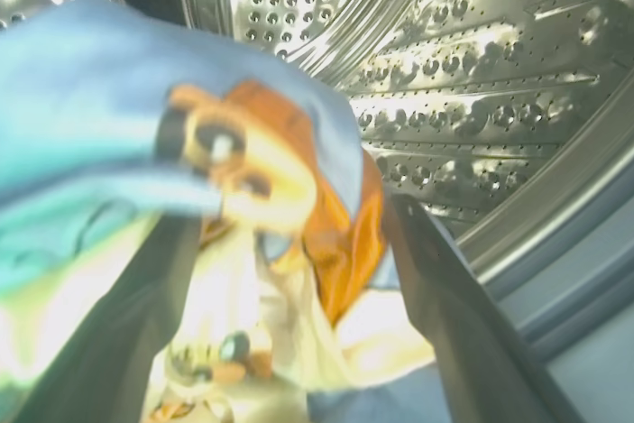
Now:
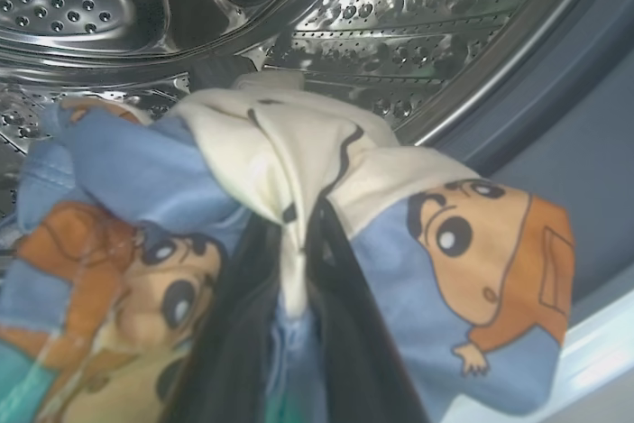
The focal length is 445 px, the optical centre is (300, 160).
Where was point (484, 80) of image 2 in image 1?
[511, 252]
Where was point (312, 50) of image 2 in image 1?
hidden
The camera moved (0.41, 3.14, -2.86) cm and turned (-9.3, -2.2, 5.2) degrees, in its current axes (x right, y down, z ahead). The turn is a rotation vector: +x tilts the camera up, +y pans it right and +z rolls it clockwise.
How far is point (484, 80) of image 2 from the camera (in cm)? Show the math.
Match in image 1: (511, 252)
Lens distortion: small
Without the rotation = (511, 252) rotated by (9.3, 2.2, -5.2) degrees = (533, 159)
Disparity in y = 159 − 80 = 79 px
Pixels from centre = 159 − 160 = -1 px
Depth = (focal length × move down − pixels from centre × move ahead) / disparity = (445 × 3.14 − (-1) × (-2.86)) / 79 = (1397.3 − 2.86) / 79 = 1394.44 / 79 = 17.7 cm
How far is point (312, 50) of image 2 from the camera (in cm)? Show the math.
Match in image 1: hidden, so can't triangulate
Estimated depth ≈ 39.7 cm
